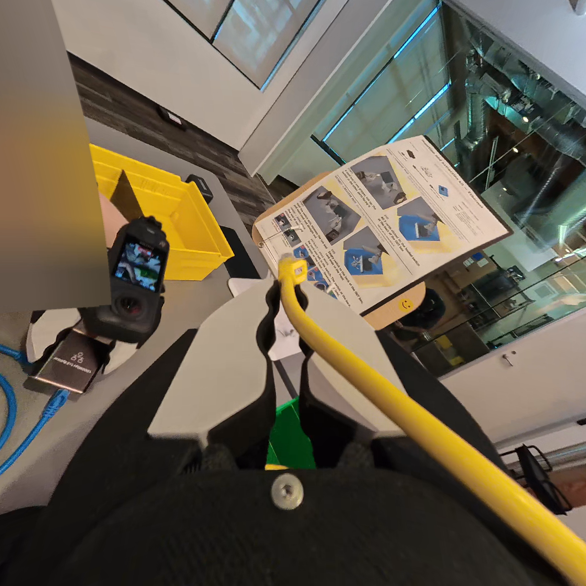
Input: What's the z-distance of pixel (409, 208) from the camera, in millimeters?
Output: 537 millimeters
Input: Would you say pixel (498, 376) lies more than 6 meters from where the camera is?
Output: nope
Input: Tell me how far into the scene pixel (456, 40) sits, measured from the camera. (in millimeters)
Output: 3872 millimeters
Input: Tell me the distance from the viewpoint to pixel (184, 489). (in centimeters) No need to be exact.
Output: 5 centimeters
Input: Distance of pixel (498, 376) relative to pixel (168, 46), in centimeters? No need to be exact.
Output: 487 centimeters
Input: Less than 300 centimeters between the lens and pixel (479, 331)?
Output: nope
